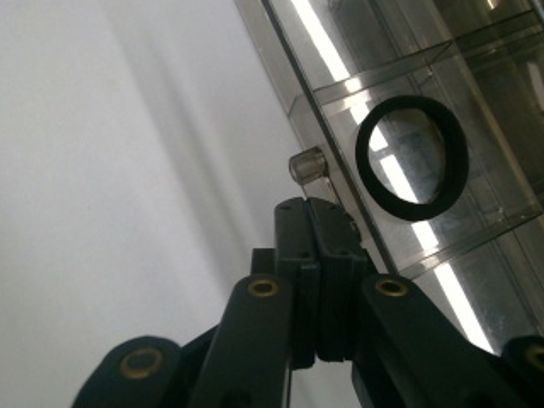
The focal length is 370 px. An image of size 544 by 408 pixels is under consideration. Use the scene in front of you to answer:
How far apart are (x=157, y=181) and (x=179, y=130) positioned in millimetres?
31

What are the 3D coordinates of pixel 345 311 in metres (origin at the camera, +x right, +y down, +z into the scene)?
(0.016, 0.023, 0.079)

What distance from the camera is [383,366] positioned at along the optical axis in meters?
0.063

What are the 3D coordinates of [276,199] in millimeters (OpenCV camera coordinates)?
(2, -2, 204)

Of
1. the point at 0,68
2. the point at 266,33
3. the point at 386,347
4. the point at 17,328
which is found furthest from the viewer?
the point at 266,33

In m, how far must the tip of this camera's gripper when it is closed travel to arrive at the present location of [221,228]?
0.090

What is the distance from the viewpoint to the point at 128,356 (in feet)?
0.184

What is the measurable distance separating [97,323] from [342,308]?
0.463 feet

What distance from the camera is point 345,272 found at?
7.8 centimetres

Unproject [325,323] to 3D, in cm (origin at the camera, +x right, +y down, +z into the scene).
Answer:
(1.1, 2.6, 7.9)

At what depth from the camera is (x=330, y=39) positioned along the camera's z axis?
0.755 feet

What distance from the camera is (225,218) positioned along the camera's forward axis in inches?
7.71

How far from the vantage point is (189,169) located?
0.197 metres

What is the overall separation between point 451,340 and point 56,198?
0.606ft

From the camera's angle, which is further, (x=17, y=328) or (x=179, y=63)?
(x=179, y=63)

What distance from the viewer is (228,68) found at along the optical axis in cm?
21.3

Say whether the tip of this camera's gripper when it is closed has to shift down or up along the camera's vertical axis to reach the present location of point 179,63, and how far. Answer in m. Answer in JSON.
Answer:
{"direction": "up", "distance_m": 0.088}

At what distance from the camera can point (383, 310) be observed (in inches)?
2.57

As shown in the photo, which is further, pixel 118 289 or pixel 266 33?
pixel 266 33

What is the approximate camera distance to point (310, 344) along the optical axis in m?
0.077

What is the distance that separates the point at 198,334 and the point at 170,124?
0.110m

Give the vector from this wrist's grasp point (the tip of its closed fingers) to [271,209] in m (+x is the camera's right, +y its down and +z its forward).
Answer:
(-0.010, -0.005, 0.090)

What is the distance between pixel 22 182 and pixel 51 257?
1.57 inches

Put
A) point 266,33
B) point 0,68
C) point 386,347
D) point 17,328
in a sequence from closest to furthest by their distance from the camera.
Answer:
point 386,347
point 17,328
point 0,68
point 266,33

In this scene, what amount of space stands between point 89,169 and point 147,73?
0.061 metres

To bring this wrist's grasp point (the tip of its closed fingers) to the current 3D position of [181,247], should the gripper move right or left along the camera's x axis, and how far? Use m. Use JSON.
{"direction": "left", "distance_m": 0.056}

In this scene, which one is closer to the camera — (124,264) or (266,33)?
(124,264)
